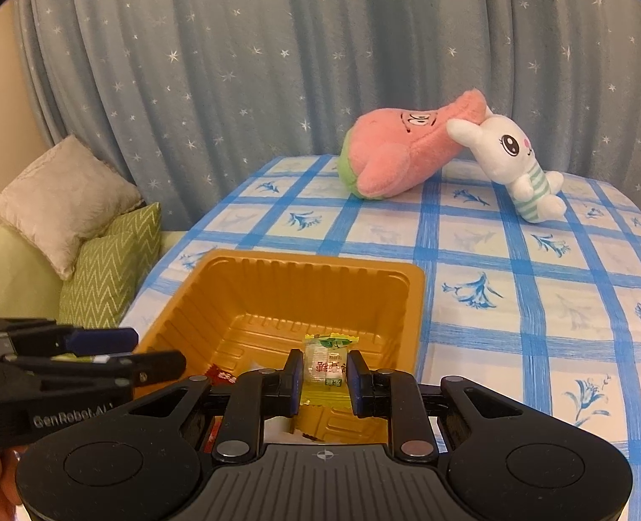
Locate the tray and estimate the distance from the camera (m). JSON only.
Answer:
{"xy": [410, 311], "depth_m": 0.218}

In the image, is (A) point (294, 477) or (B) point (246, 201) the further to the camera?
(B) point (246, 201)

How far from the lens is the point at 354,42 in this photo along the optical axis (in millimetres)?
539

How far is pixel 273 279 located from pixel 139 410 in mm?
228

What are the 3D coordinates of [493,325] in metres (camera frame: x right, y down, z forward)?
(0.164, 0.060, 0.263)

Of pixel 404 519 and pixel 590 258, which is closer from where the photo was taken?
pixel 404 519

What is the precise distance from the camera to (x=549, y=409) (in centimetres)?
18.5

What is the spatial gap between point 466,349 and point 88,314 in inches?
34.28

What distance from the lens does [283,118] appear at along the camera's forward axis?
27.06 inches

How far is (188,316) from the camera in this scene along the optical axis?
271 mm

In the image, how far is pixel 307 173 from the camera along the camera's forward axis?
600mm

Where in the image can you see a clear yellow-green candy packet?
[328,362]

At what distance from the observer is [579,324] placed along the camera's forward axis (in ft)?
0.772

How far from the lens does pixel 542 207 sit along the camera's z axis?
13.16 inches

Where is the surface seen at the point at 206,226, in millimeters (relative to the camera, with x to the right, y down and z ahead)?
(-187, -57, 493)

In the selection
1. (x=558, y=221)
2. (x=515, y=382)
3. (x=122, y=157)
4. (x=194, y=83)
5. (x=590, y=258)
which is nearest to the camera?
(x=515, y=382)

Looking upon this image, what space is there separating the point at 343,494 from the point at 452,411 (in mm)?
45

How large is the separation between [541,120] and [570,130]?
0.067m

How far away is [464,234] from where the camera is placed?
14.78 inches
